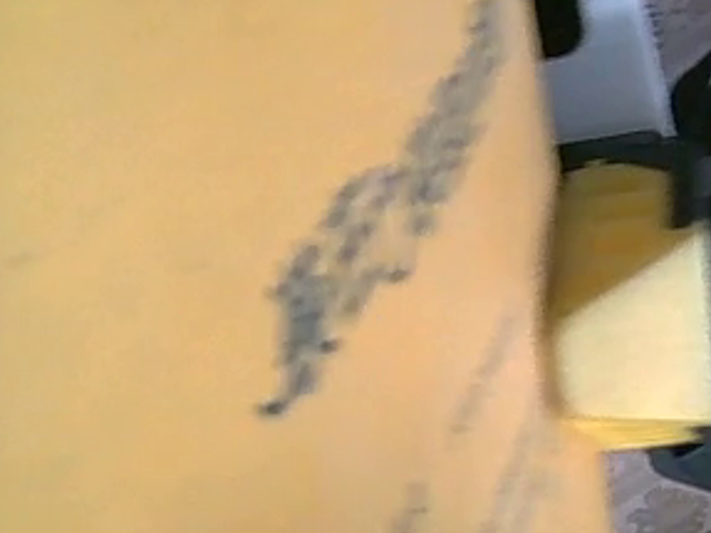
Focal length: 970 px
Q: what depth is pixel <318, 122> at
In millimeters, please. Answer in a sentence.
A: Pixel <318, 122> lies at roughly 72 millimetres from the camera.
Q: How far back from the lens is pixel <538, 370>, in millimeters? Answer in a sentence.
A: From the viewpoint of this photo, pixel <538, 370> is 135 millimetres away.
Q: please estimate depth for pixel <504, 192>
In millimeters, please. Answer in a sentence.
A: In this image, the depth of pixel <504, 192> is roughly 124 millimetres.
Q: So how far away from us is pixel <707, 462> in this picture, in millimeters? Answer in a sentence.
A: Along the camera's viewing axis, pixel <707, 462> is 316 millimetres out.
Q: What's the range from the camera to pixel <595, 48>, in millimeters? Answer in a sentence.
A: In this image, the depth of pixel <595, 48> is roughly 207 millimetres.
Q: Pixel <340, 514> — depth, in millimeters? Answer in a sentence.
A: Looking through the camera, pixel <340, 514> is about 70 millimetres away.
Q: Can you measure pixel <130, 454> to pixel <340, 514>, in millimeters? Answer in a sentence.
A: The vector from pixel <130, 454> to pixel <340, 514> has a length of 24 millimetres.
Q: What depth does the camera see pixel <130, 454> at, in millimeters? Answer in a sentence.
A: Relative to the camera, pixel <130, 454> sits at a depth of 49 millimetres.
